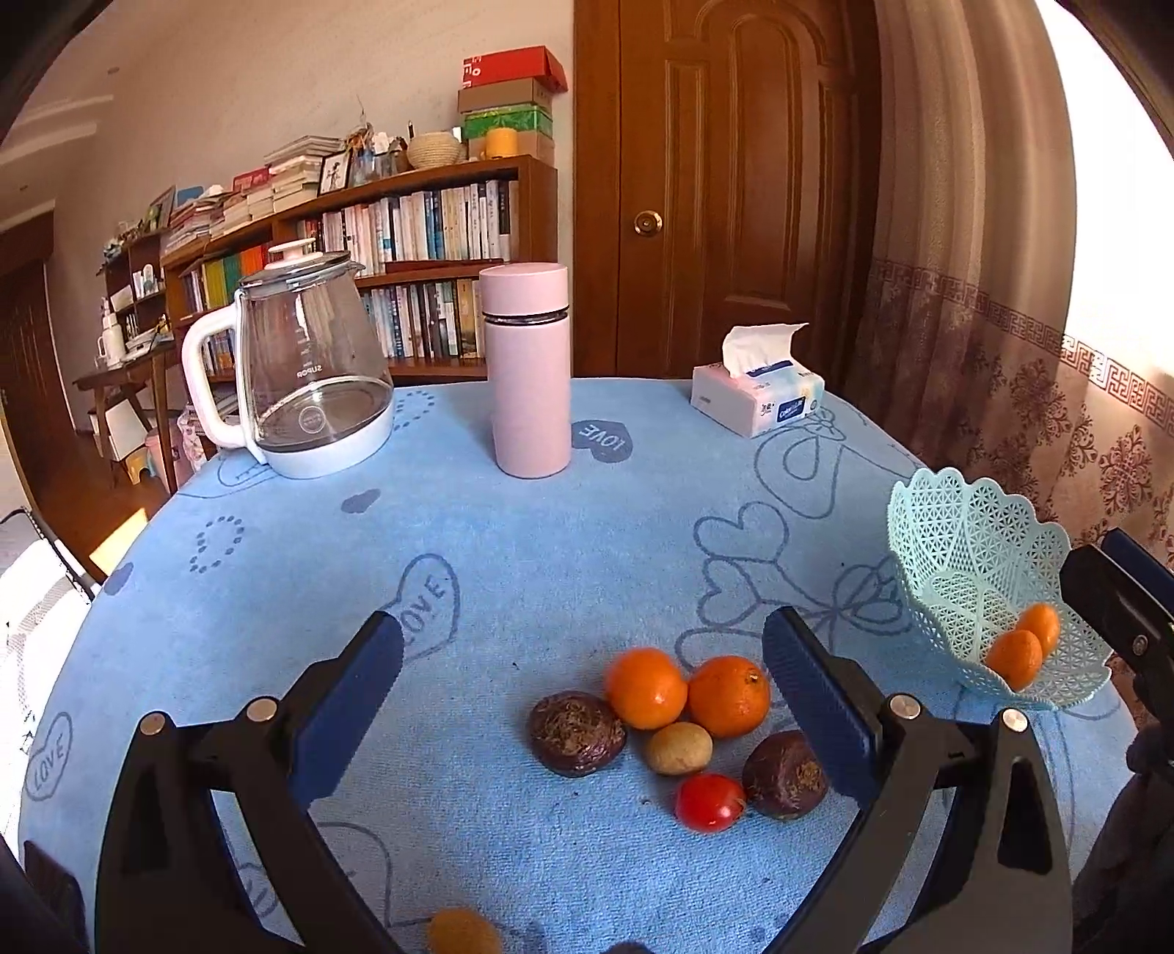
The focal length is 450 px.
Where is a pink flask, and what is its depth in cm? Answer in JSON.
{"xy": [523, 296], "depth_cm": 28.3}
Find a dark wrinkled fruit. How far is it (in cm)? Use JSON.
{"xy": [577, 733], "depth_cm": 16.5}
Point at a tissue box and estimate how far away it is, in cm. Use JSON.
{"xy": [756, 402], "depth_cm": 39.9}
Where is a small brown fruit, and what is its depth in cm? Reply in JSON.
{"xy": [682, 746], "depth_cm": 15.9}
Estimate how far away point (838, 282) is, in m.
1.014
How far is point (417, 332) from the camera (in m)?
1.156
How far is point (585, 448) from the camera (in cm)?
40.1
